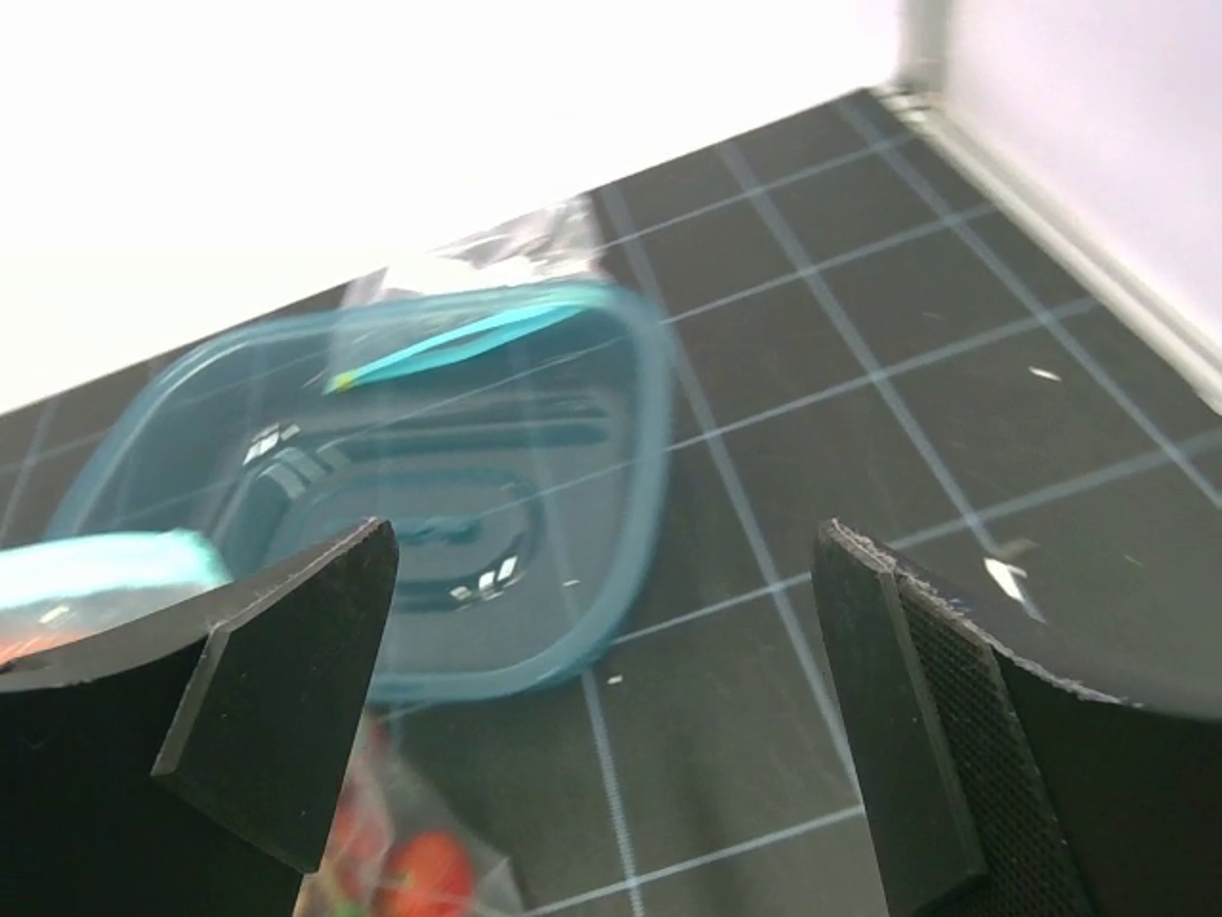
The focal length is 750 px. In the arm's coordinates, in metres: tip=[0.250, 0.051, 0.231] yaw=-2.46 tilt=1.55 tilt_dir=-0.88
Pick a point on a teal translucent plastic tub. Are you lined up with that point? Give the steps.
Teal translucent plastic tub: at (493, 421)
Where the gripper would land if lowered straight down: (757, 818)
Offset right in the picture ≈ -0.147 m
Offset up in the picture ≈ 0.253 m
Picture right, in the arm's axes = (cos(yaw), sin(yaw)) = (cos(-2.46), sin(-2.46)) = (-0.777, -0.630)
Picture up, in the arm's axes = (-sin(yaw), cos(yaw)) = (0.630, -0.777)
Move = offset right · picture right + offset up · picture up = -0.147 · (-0.777, -0.630) + 0.253 · (0.630, -0.777) = (0.274, -0.104) m
Target = tip + move = (0.250, 0.051) + (0.274, -0.104) = (0.524, -0.053) m
Distance to move = √(0.274² + (-0.104)²) = 0.293 m
Lined up (within 0.02 m)? 0.293 ≥ 0.02, so no
